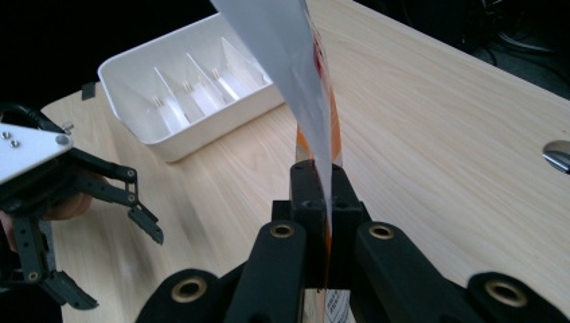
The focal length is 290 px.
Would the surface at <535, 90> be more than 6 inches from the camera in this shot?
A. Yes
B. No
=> A
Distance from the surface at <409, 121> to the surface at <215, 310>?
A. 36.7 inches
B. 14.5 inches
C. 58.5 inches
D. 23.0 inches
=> B
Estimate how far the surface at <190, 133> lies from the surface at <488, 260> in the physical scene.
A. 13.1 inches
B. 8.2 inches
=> A
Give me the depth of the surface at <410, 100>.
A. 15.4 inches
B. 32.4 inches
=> A
